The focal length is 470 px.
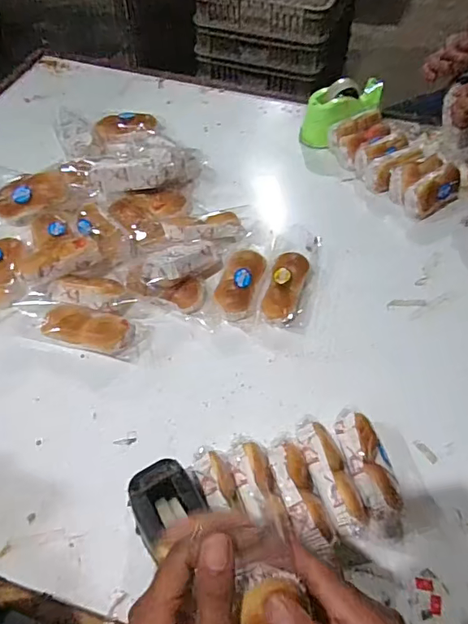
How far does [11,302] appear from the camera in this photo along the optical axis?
80.2 cm

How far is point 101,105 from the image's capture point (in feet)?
3.778

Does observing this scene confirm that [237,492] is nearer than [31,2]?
Yes

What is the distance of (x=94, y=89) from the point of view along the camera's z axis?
1180mm

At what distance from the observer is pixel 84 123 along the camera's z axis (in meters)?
1.042

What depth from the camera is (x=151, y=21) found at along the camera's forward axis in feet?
4.636

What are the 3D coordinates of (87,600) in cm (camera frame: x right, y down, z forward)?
(-17.4, 34.2, 55.4)

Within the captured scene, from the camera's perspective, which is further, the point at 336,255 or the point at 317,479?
the point at 336,255

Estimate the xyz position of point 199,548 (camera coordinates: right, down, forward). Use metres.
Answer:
(-0.020, 0.135, 0.267)

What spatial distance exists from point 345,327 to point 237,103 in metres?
0.709

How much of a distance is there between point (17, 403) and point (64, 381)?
2.92 inches

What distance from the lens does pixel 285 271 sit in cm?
78.1

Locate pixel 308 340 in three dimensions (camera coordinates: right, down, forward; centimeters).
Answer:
(12.1, 4.7, 76.0)

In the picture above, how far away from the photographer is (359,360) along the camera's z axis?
0.741m

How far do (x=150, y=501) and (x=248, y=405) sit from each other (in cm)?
22.3

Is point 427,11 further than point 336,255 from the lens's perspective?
Yes

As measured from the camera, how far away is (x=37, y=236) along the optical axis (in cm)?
86.2

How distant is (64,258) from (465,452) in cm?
67.6

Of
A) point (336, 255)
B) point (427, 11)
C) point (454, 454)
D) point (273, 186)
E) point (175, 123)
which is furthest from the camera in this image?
point (427, 11)

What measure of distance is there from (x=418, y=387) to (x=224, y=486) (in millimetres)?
335

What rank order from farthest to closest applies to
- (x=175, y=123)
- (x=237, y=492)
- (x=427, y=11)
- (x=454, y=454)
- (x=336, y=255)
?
(x=427, y=11) > (x=175, y=123) > (x=336, y=255) > (x=454, y=454) > (x=237, y=492)

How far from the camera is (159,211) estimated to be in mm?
896
